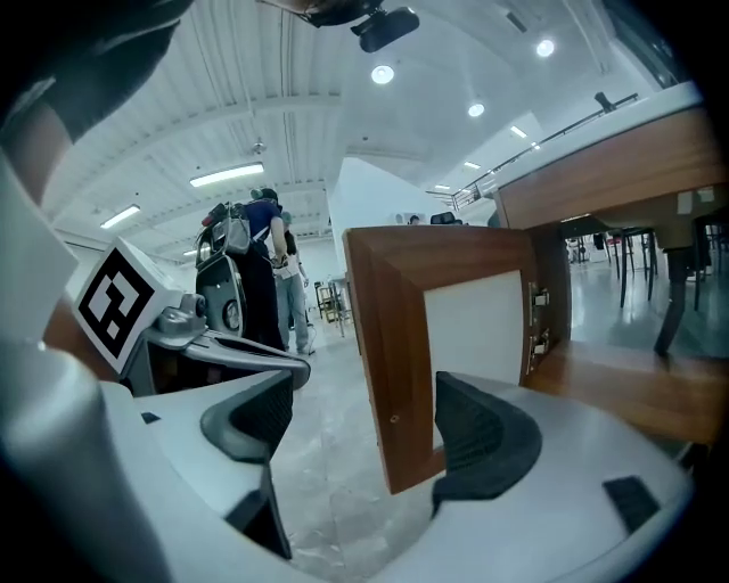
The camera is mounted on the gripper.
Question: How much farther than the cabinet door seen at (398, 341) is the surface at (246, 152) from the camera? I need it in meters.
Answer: Depth difference is 1.8 m.

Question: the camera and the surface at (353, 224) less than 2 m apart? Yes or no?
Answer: no

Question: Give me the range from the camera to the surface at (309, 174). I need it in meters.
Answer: 2.9 m from the camera.

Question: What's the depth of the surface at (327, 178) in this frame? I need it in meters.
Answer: I'd estimate 2.9 m.

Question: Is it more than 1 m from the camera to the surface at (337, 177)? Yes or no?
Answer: yes

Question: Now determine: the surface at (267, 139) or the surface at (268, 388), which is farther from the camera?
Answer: That's the surface at (267, 139).

